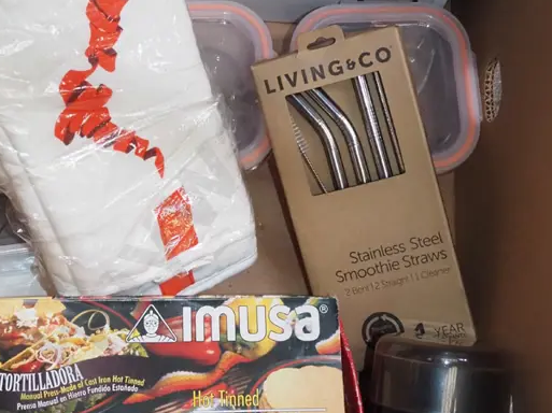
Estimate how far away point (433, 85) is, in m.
0.752
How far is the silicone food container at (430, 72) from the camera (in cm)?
78.2
